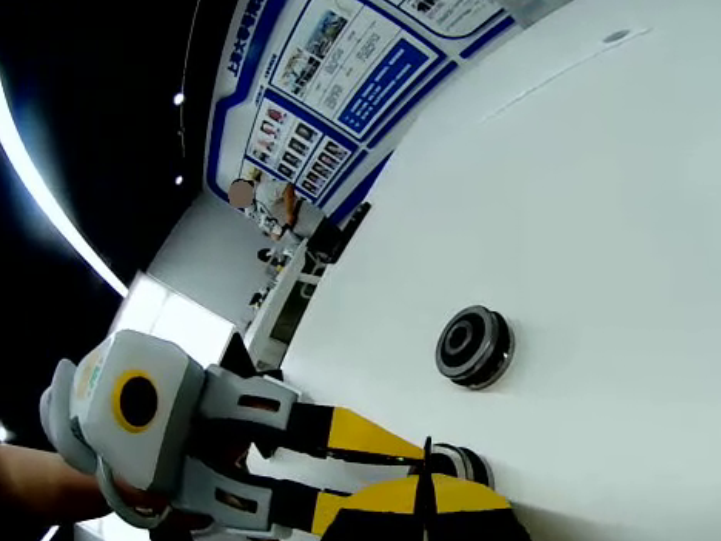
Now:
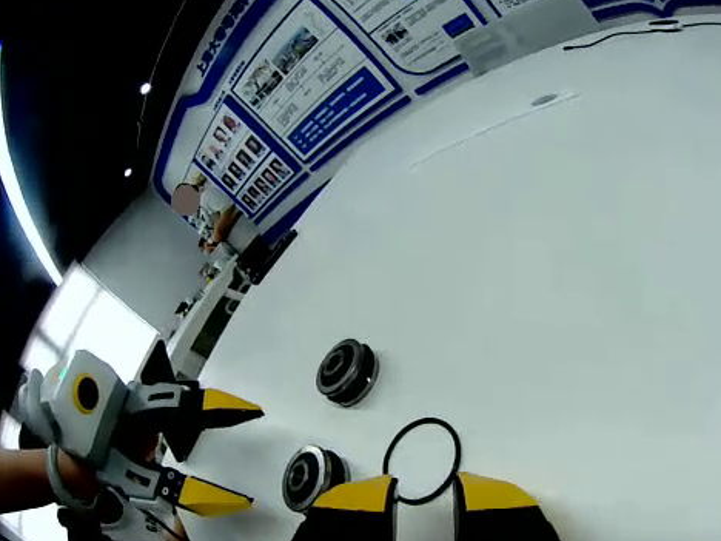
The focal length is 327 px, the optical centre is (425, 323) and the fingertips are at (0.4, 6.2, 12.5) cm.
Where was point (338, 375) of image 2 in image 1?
[467, 352]
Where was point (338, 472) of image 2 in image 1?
[480, 473]
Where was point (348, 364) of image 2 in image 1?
[480, 338]
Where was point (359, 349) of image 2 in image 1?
[491, 318]
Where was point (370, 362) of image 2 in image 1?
[505, 334]
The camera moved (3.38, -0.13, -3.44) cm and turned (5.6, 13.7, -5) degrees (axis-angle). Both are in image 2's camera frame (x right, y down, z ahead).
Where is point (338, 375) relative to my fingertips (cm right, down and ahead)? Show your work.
In image 1: (467, 352)
Lens distortion: too large to triangulate
Estimated depth ≈ 19.3 cm
Right of the camera ≈ -5.3 cm
Down from the camera ≈ 3.2 cm
Offset = (right, down, depth) - fingertips = (-5.3, 3.2, 19.3) - (0.4, 6.2, 12.5) = (-5.7, -3.0, 6.8) cm
Between the fingers? no
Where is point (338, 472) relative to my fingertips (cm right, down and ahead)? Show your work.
In image 1: (480, 473)
Lens distortion: too large to triangulate
Estimated depth ≈ 15.6 cm
Right of the camera ≈ -4.6 cm
Down from the camera ≈ 7.9 cm
Offset = (right, down, depth) - fingertips = (-4.6, 7.9, 15.6) - (0.4, 6.2, 12.5) = (-5.0, 1.7, 3.1) cm
Between the fingers? no
